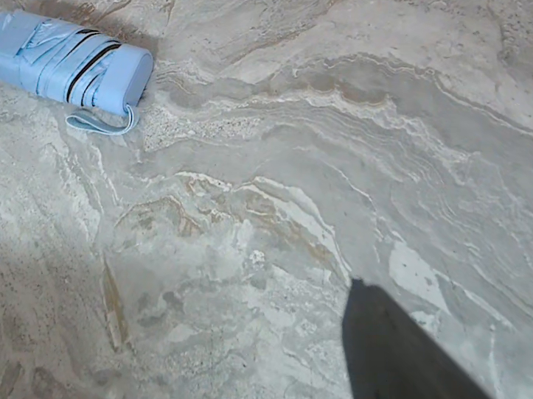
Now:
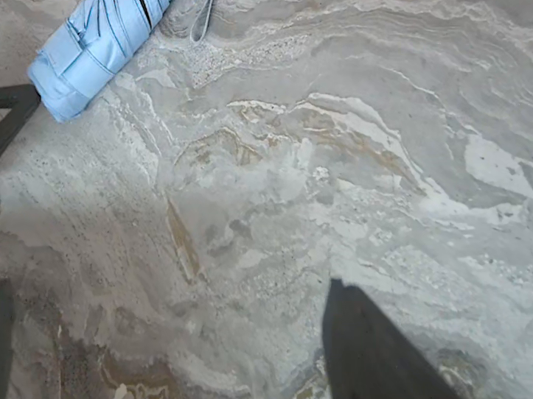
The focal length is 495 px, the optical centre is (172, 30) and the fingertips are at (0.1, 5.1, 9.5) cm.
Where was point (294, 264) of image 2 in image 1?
[221, 345]
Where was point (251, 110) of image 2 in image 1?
[198, 182]
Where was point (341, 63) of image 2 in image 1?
[288, 152]
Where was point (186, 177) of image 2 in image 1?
[126, 239]
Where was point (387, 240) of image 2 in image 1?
[312, 332]
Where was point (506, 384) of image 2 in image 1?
out of view
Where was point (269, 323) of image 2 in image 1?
out of view
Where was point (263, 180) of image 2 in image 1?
[201, 255]
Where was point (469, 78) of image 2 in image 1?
[400, 187]
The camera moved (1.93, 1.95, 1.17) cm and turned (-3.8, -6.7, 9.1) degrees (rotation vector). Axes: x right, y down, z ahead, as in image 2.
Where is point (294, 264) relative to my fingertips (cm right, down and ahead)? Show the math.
Same point in image 1: (221, 345)
Lens distortion: small, but non-square pixels can throw off triangulation
Depth ≈ 28.9 cm
Right of the camera ≈ 7.2 cm
Down from the camera ≈ 12.8 cm
From the fingertips = (right, down, depth) − fingertips = (7.2, 12.8, 28.9) − (0.1, 5.1, 9.5) = (7.1, 7.7, 19.4) cm
Is that point where the fingertips would close? no
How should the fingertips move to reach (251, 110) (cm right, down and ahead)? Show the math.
Same point in image 1: (198, 182)
Lens distortion: small, but non-square pixels can throw off triangulation
Depth ≈ 34.1 cm
Right of the camera ≈ 5.5 cm
Down from the camera ≈ 5.1 cm
From the fingertips = (right, down, depth) − fingertips = (5.5, 5.1, 34.1) − (0.1, 5.1, 9.5) = (5.4, 0.0, 24.6) cm
Is that point where the fingertips would close? no
